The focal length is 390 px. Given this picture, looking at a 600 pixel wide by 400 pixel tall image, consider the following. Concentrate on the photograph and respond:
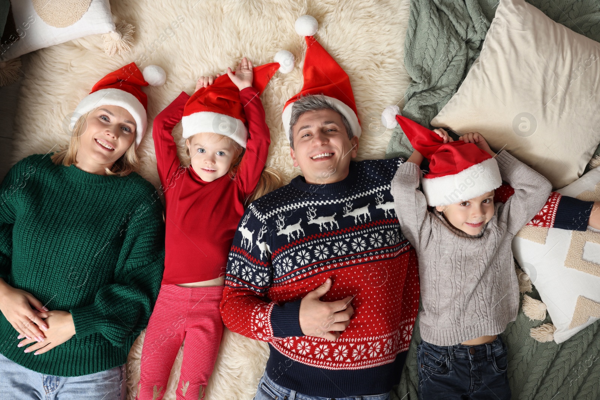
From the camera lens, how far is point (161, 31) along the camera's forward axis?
179 centimetres

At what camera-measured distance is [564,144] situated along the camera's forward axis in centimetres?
161

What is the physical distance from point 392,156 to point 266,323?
2.99 ft

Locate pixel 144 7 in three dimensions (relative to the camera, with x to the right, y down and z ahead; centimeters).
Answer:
(-72, -89, 178)

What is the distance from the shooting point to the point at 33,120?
5.85 feet

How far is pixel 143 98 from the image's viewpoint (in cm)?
175

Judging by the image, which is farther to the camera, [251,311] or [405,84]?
[405,84]

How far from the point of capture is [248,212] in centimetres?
164

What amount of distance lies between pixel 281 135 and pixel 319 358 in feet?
3.22

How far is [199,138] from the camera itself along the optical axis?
1655 millimetres

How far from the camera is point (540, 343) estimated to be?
1.74 m

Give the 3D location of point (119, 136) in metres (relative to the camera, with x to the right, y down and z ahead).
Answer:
(-0.77, -0.27, 1.65)

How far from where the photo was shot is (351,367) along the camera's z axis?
59.4 inches

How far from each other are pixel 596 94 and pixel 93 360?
2347 mm

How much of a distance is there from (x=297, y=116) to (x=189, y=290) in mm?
878

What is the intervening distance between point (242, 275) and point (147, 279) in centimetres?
44

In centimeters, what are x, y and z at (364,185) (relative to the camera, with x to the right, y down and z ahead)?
(27, -6, 165)

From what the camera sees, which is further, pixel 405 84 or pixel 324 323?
pixel 405 84

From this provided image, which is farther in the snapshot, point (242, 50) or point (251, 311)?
point (242, 50)

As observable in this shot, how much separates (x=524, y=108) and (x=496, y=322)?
2.90 feet

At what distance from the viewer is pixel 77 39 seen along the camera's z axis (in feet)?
5.78
